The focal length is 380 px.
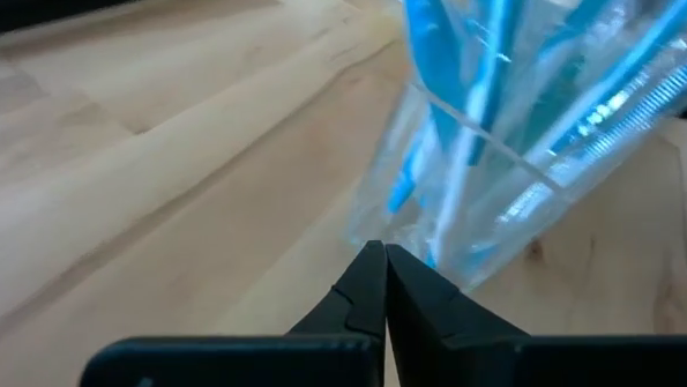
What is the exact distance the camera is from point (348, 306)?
0.068 meters

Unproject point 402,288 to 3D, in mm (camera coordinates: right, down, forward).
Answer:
(13, 20, 79)

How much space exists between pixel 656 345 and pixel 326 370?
1.23 inches

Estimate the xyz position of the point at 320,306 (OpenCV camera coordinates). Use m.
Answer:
(-0.004, 0.021, 0.069)

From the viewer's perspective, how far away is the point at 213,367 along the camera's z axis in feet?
0.117

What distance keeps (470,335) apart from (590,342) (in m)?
0.025

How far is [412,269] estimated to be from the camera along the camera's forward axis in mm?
86

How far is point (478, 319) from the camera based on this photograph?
0.064 metres

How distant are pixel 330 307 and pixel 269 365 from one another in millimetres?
33

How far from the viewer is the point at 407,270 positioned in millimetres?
85

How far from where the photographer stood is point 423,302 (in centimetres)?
7.0

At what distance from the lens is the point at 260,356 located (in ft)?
0.115

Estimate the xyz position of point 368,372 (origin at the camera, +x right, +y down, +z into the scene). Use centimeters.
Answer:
(0.2, 1.7, 3.6)

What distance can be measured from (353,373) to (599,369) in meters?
0.024

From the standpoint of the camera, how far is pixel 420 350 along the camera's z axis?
68 millimetres

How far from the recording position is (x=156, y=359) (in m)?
0.035
